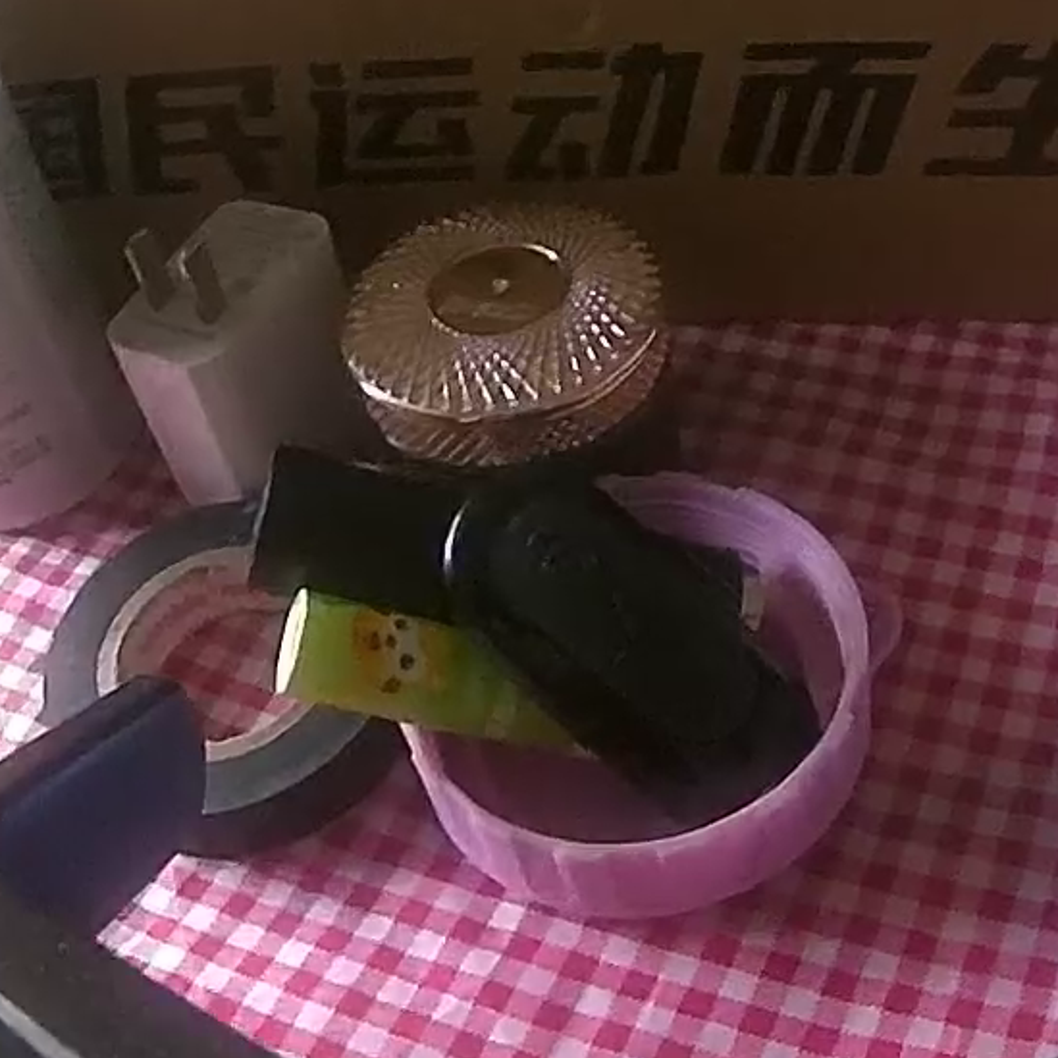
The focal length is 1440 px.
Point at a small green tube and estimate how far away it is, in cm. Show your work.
Position in the image: (392, 663)
Endpoints: (281, 643), (533, 696)
Span in pixels = √((533 − 281)² + (696 − 643)²) = 258 px
Actual span ≈ 3.6 cm
Depth = focal length × actual span ÷ span in pixels = 1440 × 3.6 ÷ 258 = 20.1 cm
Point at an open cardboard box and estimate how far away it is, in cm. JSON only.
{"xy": [584, 114], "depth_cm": 25.6}
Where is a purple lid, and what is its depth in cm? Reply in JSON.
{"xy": [681, 827], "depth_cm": 20.0}
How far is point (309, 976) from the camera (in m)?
0.194
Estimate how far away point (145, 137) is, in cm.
26.8
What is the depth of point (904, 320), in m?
0.286
